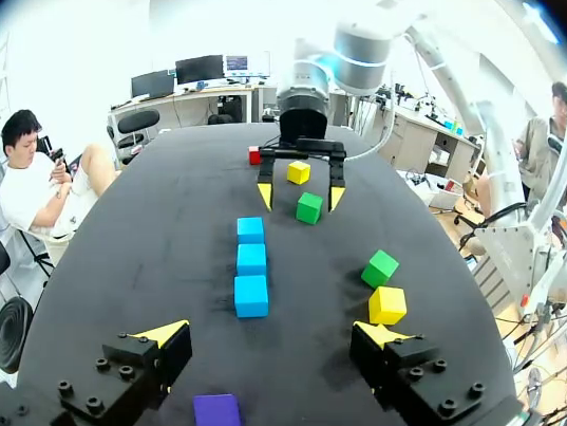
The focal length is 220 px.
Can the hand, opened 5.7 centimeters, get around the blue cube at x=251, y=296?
Yep
